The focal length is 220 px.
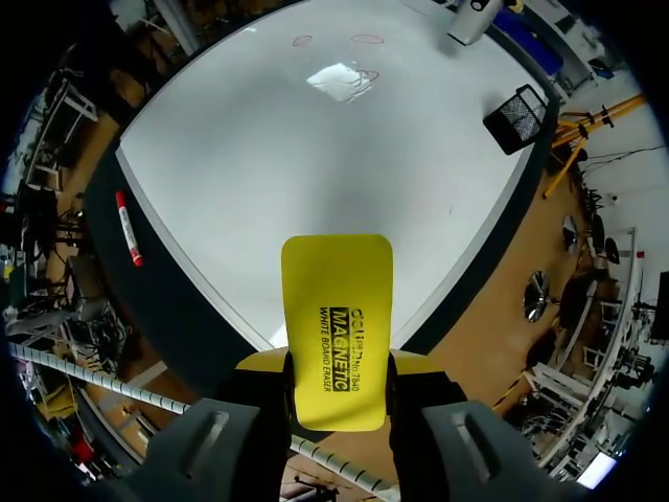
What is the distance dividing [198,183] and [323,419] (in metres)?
0.280

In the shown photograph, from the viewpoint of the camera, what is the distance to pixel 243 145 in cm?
23.0

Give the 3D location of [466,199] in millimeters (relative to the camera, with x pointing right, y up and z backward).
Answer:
(166, 74, -248)

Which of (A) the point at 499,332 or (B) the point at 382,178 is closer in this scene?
(B) the point at 382,178

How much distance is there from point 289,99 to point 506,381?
1.901 feet

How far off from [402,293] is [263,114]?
28.3cm

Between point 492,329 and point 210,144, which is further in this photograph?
point 492,329

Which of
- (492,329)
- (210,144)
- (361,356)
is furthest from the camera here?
(492,329)

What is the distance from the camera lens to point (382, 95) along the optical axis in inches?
9.46

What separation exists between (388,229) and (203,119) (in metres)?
0.300

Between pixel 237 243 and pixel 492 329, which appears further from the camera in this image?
pixel 492 329

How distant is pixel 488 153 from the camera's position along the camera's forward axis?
25.1 cm

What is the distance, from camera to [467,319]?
25.9cm

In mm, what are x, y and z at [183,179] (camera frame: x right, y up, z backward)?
(-207, 101, -225)

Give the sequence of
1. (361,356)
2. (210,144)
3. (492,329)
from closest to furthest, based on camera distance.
1. (361,356)
2. (210,144)
3. (492,329)

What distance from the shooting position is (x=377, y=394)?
8.5cm

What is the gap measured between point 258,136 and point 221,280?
0.592 feet

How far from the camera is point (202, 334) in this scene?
23.0cm

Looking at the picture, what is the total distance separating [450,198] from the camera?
24.6cm

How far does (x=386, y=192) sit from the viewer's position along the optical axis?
24.0cm

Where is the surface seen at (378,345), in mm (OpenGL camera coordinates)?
(16, -37, -85)

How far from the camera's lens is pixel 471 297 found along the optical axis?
255mm

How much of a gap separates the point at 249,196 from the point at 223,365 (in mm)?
216
